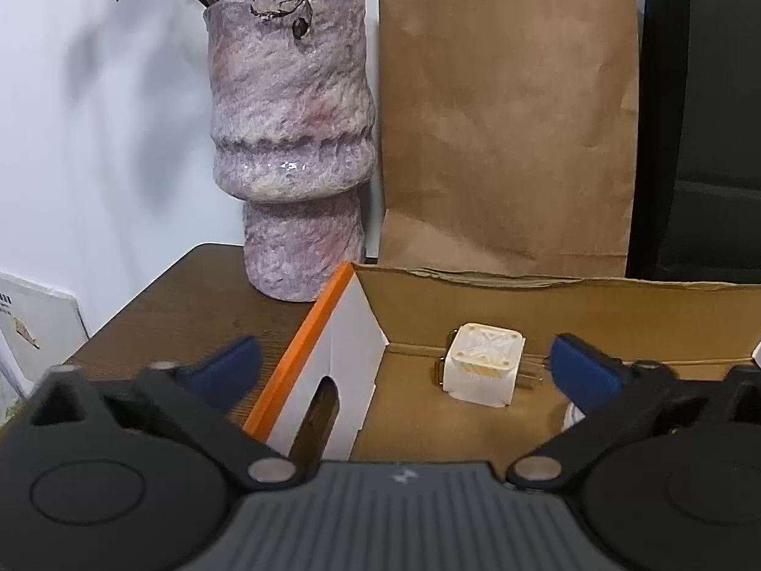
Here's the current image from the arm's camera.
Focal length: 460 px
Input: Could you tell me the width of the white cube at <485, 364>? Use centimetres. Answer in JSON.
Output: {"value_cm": 4.3}
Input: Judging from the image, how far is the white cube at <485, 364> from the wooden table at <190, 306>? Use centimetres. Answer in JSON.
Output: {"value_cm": 25.5}
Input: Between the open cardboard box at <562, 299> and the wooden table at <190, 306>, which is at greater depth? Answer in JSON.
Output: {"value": "wooden table"}
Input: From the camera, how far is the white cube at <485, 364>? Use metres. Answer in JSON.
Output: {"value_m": 0.248}
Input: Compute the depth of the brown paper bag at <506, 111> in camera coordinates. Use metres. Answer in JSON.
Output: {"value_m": 0.320}
